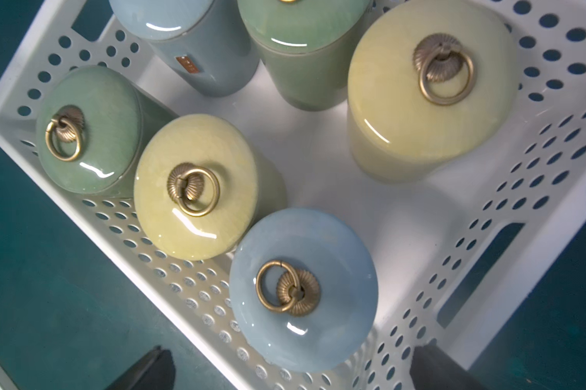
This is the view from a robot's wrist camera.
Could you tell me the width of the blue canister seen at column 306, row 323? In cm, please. 7.7 cm
